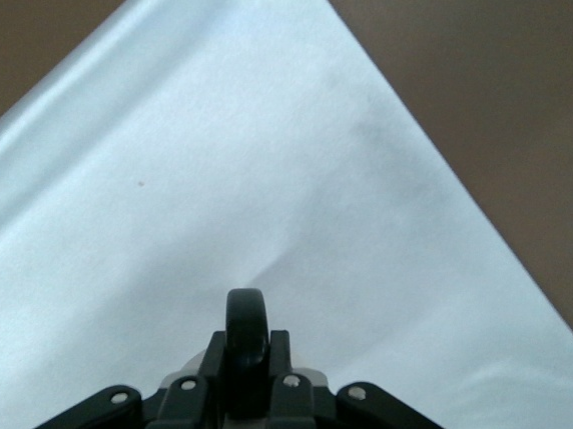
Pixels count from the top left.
> What's the camera's distance to the point at column 511, row 362? Use cm. Digits only.
26.3
> Please estimate how far the black handle @ column 246, row 333 lies from the point at column 372, row 291. Use cm. Digits only.
11.8
> The point at column 501, row 340 from the point at column 550, row 22, distance? Use cm. Digits only.
19.5
> Which is further off, the black handle @ column 246, row 333 or the point at column 533, row 13?
point at column 533, row 13
> i need the depth for the point at column 439, row 311
Use cm. Digits only.
25.1
> the camera and the point at column 466, row 199 more than 35 cm apart? Yes or no?
No
> What is the distance between the point at column 439, row 311 and the point at column 511, row 362, measured point to point? Use cm. Digits only.
6.6
> Say the depth of the point at column 550, row 22. Use cm. Digits only.
21.7
